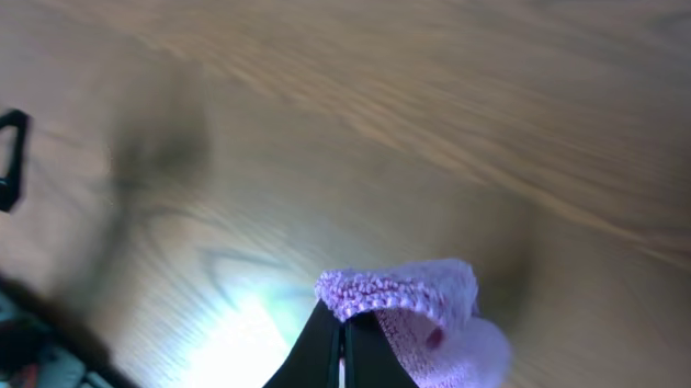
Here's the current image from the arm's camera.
How far off is the spot at pixel x=437, y=77 from whoever took this picture? Measure in centimeters. Digits only. 43.3
Measure how far the spot at pixel x=437, y=77 and the spot at pixel x=389, y=126 are from each other. Measure in centimeters. Digits only. 8.5
Give me the range from the camera to the spot at pixel x=115, y=367. Measure in centimeters. Digits only. 41.2
For this image, determine the depth of the spot at pixel x=480, y=87. Measure in centimeters. Digits only. 42.0
Along the viewing direction, how far away is the spot at pixel x=389, y=126? Measure in centimeters. Digits only. 42.7
what is distance of the spot at pixel x=290, y=67 to the camera
Measure in centimeters. Digits only. 47.6
Please give distance of the spot at pixel x=115, y=367 from the spot at pixel x=480, y=87. Measure in centimeters. Digits only. 54.3
From the camera, how far is the spot at pixel x=135, y=163? Measure in centimeters. Digits only. 48.1
